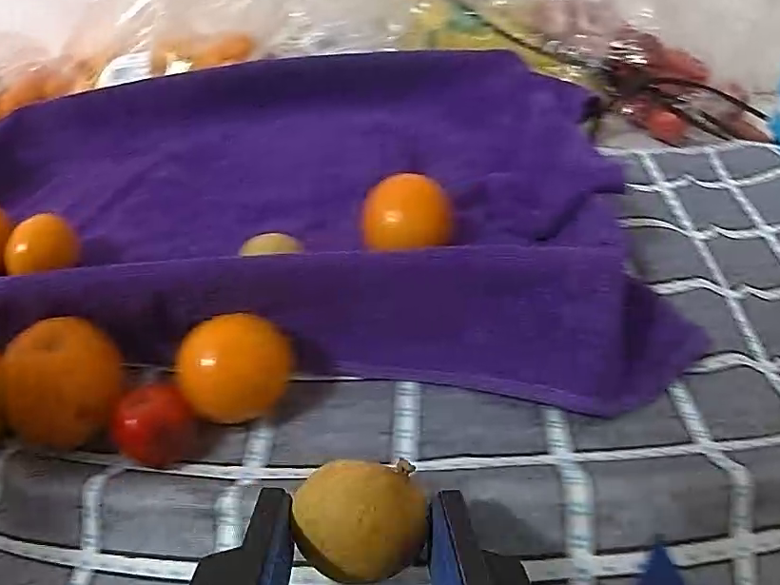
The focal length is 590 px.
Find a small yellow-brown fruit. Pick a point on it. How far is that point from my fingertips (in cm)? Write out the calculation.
Where the fingertips would meet: at (365, 520), depth ≈ 12.9 cm
Small yellow-brown fruit: at (359, 521), depth ≈ 10.6 cm
Forward = object depth - fingertip depth = 10.6 - 12.9 = -2.3 cm
Right of the fingertips ≈ -0.1 cm
Down from the fingertips ≈ -0.6 cm
Distance = sqrt(forward^2 + right^2 + down^2) = sqrt((-2.3)^2 + (-0.1)^2 + (-0.6)^2) = 2.4 cm
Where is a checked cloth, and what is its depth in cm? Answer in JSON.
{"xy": [776, 473], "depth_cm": 12.2}
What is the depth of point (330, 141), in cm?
29.6
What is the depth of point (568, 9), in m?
0.29
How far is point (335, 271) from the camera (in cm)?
16.7
